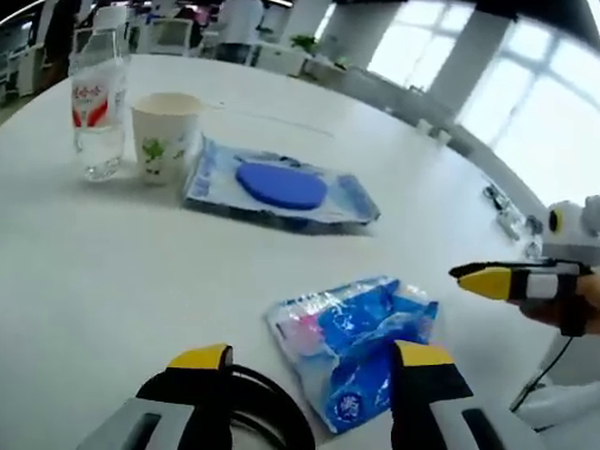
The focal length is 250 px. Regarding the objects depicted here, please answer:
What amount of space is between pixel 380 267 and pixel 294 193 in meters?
0.124

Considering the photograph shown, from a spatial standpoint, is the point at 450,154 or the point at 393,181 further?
the point at 450,154

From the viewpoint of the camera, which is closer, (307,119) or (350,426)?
(350,426)

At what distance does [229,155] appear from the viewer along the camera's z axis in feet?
0.939

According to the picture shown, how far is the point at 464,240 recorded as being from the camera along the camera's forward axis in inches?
16.01

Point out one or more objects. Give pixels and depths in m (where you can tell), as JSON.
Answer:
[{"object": "water bottle", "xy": [95, 103]}, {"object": "flat blue pouch", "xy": [278, 186], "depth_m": 0.275}, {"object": "crinkled blue packet", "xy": [354, 339]}, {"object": "coiled black cable", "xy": [266, 423]}, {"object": "paper cup", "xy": [162, 136], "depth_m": 0.188}, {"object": "white round table", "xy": [43, 256]}]

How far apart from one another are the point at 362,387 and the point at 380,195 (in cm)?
30.4

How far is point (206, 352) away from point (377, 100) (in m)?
2.357

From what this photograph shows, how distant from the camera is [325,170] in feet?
1.126

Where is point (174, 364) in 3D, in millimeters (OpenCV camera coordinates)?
(-49, 53, 77)

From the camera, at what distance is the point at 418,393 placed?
64 mm

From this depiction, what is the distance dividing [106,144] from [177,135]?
0.254ft

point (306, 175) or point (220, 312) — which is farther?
point (306, 175)

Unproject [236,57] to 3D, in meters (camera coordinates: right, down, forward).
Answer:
(-0.674, -1.811, 2.195)

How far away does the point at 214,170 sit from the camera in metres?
0.255

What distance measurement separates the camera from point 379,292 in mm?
213

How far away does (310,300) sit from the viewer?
0.628ft

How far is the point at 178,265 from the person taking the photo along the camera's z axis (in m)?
0.175
